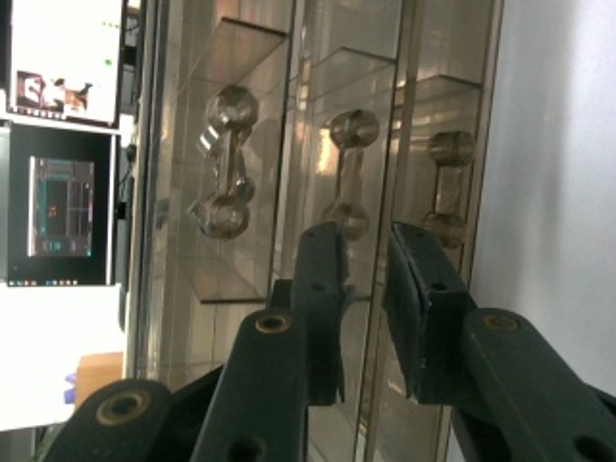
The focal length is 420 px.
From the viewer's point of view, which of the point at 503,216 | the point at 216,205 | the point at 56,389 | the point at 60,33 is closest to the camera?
the point at 216,205

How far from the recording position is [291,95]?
95 millimetres

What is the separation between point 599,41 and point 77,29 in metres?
1.51

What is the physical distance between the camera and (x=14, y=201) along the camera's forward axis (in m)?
1.40

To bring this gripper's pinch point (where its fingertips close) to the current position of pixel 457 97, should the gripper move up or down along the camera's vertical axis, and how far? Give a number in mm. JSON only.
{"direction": "up", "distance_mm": 50}

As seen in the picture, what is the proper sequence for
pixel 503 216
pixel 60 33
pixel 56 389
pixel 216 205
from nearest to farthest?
1. pixel 216 205
2. pixel 503 216
3. pixel 60 33
4. pixel 56 389

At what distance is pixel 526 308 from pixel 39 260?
1641 mm

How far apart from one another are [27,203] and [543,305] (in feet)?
5.37

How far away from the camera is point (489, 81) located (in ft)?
0.45

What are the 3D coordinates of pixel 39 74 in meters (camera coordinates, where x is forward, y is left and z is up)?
(1.274, 0.804, 0.470)

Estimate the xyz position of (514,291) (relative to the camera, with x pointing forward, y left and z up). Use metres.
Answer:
(0.126, -0.064, -0.019)

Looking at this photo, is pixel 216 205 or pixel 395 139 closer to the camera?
pixel 216 205

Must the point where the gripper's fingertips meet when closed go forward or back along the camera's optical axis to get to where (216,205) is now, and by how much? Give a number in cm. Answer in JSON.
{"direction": "back", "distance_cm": 2.6}

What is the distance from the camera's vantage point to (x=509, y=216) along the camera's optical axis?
0.423 ft

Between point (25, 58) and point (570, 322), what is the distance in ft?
5.12

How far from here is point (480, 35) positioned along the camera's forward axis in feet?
0.43

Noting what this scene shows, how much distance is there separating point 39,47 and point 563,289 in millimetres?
1550

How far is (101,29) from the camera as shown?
129.8cm

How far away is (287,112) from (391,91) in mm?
32

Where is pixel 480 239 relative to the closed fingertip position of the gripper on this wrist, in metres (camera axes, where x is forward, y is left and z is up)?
(0.025, -0.044, 0.005)

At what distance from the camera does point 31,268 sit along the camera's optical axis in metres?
1.43

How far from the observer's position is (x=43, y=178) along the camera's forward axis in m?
1.42

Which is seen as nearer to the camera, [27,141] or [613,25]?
[613,25]

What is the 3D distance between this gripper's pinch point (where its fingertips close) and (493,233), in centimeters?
5.1

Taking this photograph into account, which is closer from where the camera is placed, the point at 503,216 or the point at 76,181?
the point at 503,216

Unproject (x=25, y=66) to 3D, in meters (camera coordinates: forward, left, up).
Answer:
(1.264, 0.837, 0.489)

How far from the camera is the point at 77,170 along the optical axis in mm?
1459
